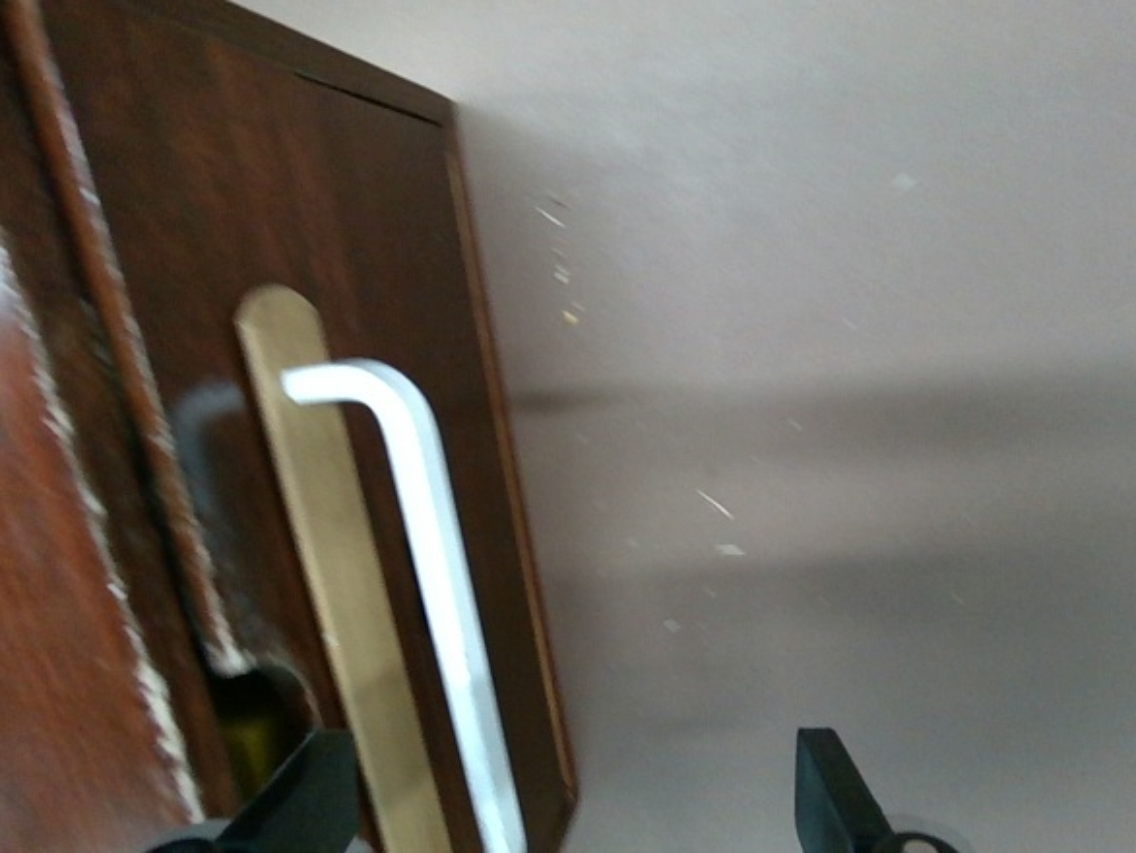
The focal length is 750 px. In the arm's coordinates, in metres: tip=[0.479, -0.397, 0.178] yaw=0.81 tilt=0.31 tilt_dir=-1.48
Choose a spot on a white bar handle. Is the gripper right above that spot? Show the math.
White bar handle: at (442, 621)
Where the gripper would land: (689, 480)
Gap right in the picture ~ -0.045 m
Gap up in the picture ~ 0.012 m (measured parallel to the ground, though from here the point appears below the landing spot)
Picture right, in the arm's axes = (cos(yaw), sin(yaw)) = (cos(0.81), sin(0.81)) = (0.689, 0.724)
Picture up, in the arm's axes = (-sin(yaw), cos(yaw)) = (-0.724, 0.689)
Move = gap right * picture right + gap up * picture up = -0.045 * (0.689, 0.724) + 0.012 * (-0.724, 0.689) = (-0.040, -0.024) m
Target = tip + move = (0.479, -0.397) + (-0.040, -0.024) = (0.439, -0.421) m
Length of the move = sqrt((-0.040)**2 + (-0.024)**2) = 0.047 m
Lined up (within 0.02 m)? 0.047 >= 0.02, so no
